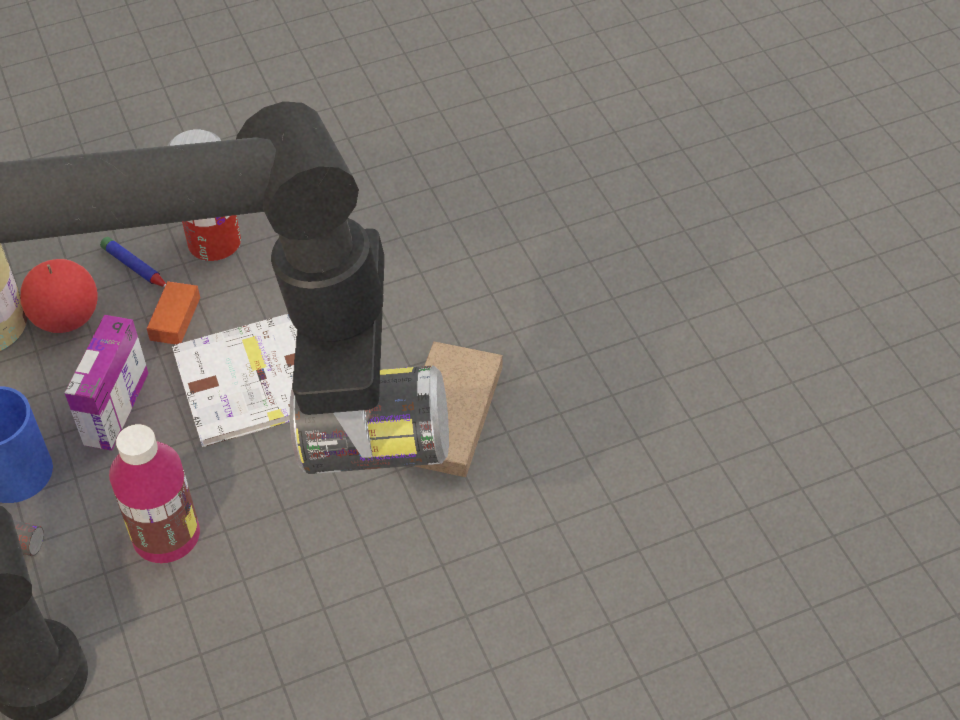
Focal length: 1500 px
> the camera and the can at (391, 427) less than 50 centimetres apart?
No.
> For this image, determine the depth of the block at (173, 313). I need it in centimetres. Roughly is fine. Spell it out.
One hundred forty-two centimetres.
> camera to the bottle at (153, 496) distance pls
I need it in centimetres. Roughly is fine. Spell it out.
One hundred twenty centimetres.
